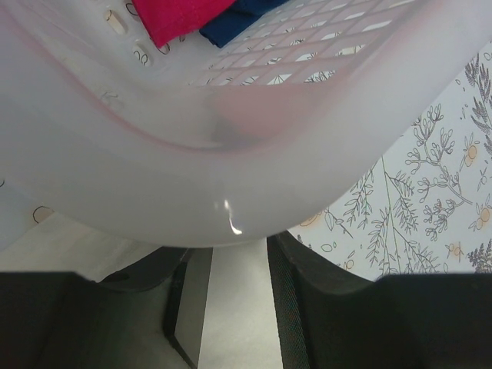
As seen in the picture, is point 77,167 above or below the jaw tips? Point 77,167 appears above the jaw tips in the picture.
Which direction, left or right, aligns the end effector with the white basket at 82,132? That's left.
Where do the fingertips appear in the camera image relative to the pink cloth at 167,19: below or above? The fingertips appear below the pink cloth at 167,19 in the camera image.
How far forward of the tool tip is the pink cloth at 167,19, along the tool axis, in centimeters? 4.7cm.
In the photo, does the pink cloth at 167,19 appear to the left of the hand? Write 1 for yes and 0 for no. 1
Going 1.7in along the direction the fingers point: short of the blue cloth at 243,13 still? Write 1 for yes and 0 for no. 1
